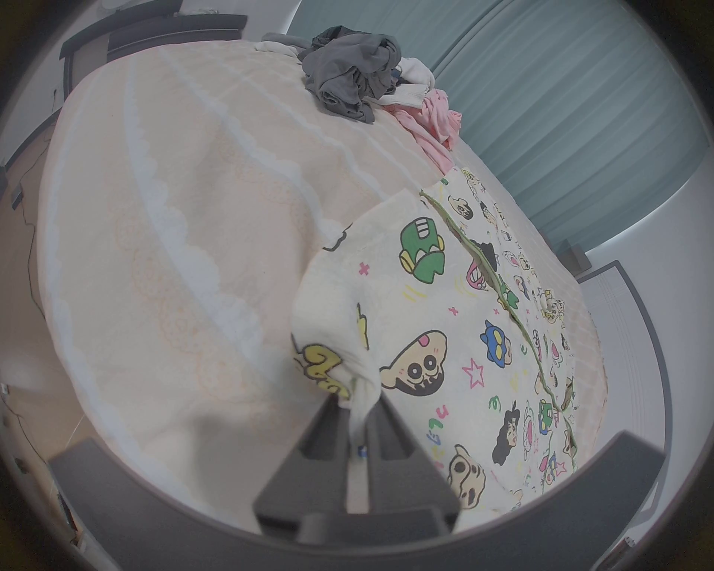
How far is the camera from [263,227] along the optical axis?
93 millimetres

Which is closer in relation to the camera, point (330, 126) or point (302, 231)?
point (302, 231)

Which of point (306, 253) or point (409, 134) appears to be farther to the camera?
point (409, 134)

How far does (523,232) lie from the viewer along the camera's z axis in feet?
1.74

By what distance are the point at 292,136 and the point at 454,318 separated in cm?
20.2

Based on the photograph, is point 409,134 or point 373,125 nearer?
point 373,125

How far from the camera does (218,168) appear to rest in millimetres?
93

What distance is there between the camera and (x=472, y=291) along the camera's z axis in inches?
6.07

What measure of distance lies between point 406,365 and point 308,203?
0.11 meters

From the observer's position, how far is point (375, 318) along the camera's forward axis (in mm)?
101

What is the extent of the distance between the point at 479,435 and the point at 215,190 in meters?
0.23

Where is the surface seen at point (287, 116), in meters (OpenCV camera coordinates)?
(-0.070, -0.174, 0.152)

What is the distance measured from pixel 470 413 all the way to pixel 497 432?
0.05m

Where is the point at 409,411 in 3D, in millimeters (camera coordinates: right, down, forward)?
(28, 65, 86)

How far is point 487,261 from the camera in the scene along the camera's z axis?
182mm

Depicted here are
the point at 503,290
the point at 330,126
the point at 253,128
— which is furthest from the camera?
the point at 503,290

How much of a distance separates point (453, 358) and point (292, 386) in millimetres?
103

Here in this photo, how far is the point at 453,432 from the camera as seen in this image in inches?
3.64

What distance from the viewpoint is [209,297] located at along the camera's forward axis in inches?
2.70

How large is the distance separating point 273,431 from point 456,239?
188mm

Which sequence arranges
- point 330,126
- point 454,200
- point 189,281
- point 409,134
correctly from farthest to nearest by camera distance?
1. point 409,134
2. point 454,200
3. point 330,126
4. point 189,281

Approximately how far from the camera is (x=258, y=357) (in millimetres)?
69

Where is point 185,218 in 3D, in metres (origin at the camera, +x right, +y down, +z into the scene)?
(-0.085, -0.034, 0.074)
